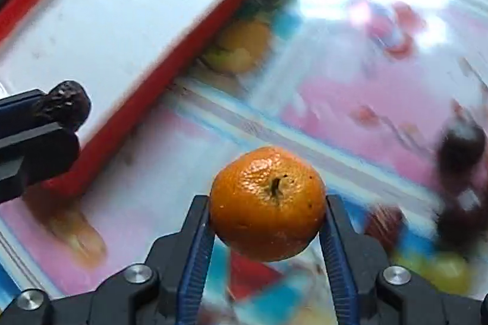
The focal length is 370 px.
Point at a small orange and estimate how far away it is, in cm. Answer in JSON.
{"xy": [267, 199], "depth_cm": 9.9}
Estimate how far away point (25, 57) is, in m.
0.265
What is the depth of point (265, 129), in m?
0.199
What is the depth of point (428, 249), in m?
0.154
